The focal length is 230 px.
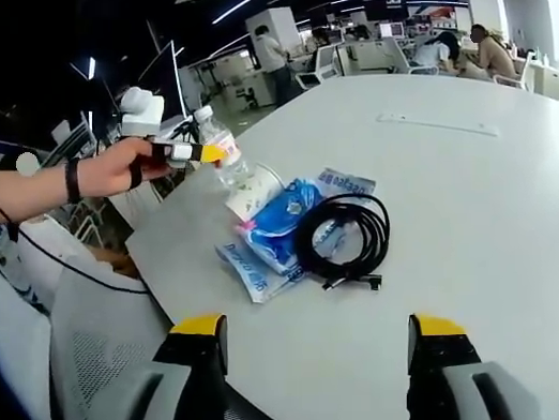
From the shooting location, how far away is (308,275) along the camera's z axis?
244 mm

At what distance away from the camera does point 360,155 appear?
38.4 cm

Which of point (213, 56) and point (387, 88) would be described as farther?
point (213, 56)

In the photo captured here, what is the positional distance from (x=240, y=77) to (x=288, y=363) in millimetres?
4971

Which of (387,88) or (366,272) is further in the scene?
(387,88)

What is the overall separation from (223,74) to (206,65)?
0.545m

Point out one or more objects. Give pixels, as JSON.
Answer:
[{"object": "coiled black cable", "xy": [342, 236]}]

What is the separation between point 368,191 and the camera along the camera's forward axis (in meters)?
0.278

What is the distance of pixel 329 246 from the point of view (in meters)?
0.253

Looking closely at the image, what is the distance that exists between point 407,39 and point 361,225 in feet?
10.789

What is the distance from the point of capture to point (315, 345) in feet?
0.597

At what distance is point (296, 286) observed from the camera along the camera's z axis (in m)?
0.240

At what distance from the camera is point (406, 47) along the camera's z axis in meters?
2.015

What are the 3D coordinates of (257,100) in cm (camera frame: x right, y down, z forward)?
(-49.3, -218.2, 413.6)

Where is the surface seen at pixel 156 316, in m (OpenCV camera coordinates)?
(-0.199, 0.163, 0.290)

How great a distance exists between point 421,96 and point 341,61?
335.7cm

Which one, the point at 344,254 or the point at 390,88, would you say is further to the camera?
the point at 390,88

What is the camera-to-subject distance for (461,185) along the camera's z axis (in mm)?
244
